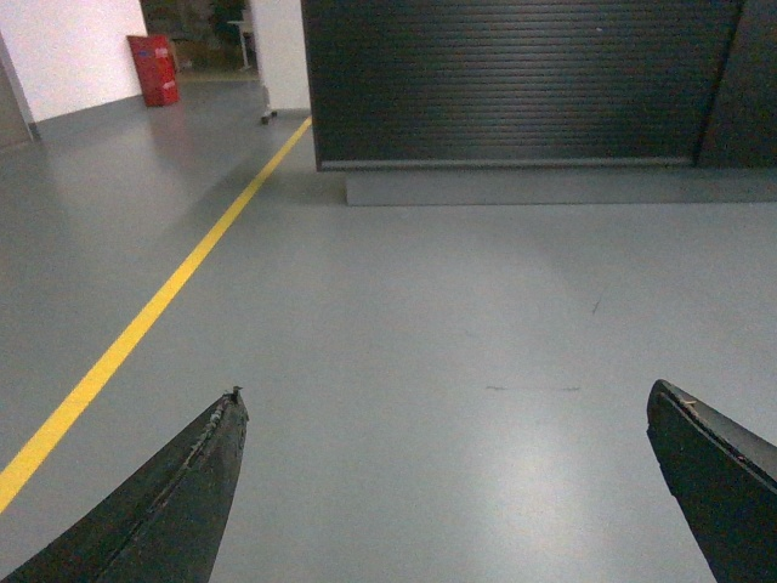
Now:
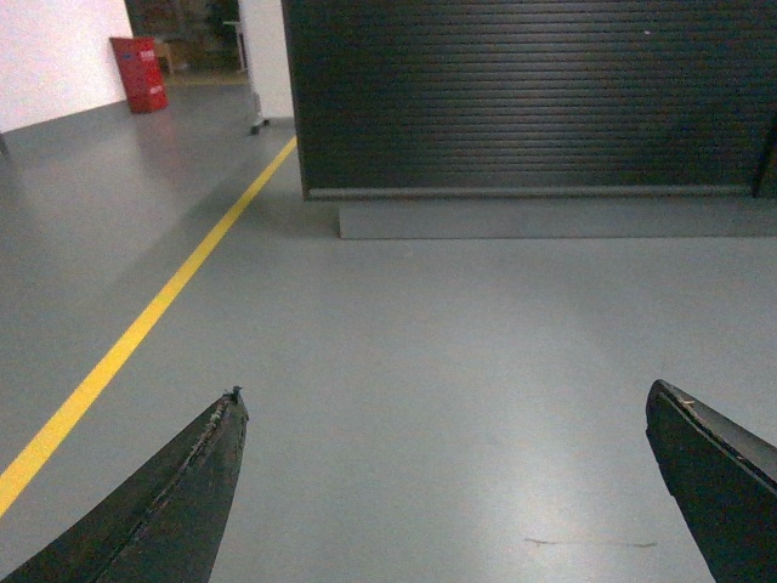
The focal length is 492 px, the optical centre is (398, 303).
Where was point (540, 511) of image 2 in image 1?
[515, 422]
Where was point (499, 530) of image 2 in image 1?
[481, 435]
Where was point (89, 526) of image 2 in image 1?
on the gripper
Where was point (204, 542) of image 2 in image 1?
on the gripper
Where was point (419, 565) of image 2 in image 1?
[415, 459]
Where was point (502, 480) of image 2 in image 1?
[484, 400]
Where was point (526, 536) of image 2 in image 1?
[503, 439]
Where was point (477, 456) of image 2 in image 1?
[464, 383]
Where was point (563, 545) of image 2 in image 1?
[533, 445]
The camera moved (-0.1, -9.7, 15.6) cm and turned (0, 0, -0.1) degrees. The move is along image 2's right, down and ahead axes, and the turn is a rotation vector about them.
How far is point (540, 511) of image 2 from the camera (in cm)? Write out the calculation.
In image 1: (515, 422)
Lens distortion: small
Corrected for the turn = (515, 422) rotated by (0, 0, 0.1) degrees = (515, 422)
Shift in y = 422 − 511 = -89 px
Pixels from centre = 422 − 303 = 119 px
Depth = (focal length × move down − pixels from centre × move ahead) ÷ shift = (492 × (-9.7) − 119 × 15.6) ÷ (-89) = (-4772.4 − 1856.4) ÷ (-89) = -6628.8 ÷ (-89) = 74.5 cm
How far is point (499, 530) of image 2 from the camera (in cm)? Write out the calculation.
In image 1: (481, 435)
Lens distortion: small
Corrected for the turn = (481, 435) rotated by (0, 0, 0.1) degrees = (481, 435)
Shift in y = 435 − 530 = -95 px
Pixels from centre = 435 − 303 = 132 px
Depth = (focal length × move down − pixels from centre × move ahead) ÷ shift = (492 × (-9.7) − 132 × 15.6) ÷ (-95) = (-4772.4 − 2059.2) ÷ (-95) = -6831.6 ÷ (-95) = 71.9 cm
